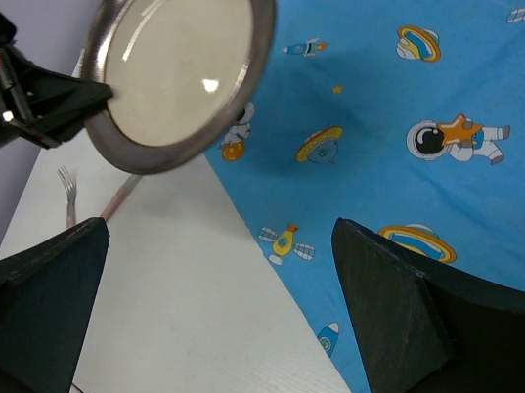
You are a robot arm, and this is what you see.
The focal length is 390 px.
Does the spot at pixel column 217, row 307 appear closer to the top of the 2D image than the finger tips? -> no
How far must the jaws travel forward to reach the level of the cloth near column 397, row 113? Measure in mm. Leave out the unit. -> 207
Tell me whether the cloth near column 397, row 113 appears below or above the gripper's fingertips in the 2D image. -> above
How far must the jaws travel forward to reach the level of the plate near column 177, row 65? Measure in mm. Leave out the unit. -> 226
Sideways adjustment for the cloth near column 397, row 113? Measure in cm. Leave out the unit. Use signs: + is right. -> 17.4
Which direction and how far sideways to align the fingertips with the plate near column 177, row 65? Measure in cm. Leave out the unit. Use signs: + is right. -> -3.9
